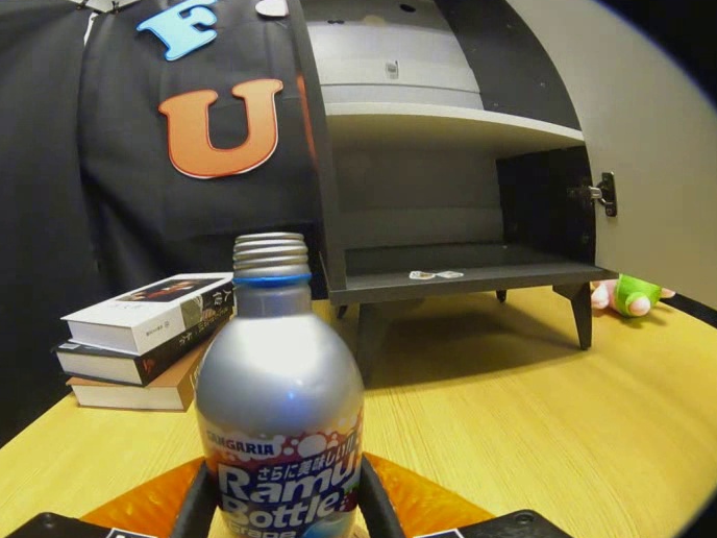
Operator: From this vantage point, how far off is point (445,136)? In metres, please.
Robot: Approx. 0.38m
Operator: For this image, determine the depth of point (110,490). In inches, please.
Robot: Approx. 6in
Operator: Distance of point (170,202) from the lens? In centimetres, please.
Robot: Approx. 65cm
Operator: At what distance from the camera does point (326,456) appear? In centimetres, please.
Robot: Approx. 9cm
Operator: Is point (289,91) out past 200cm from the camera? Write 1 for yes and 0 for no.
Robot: 0
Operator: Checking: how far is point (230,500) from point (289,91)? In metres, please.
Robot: Approx. 0.82m
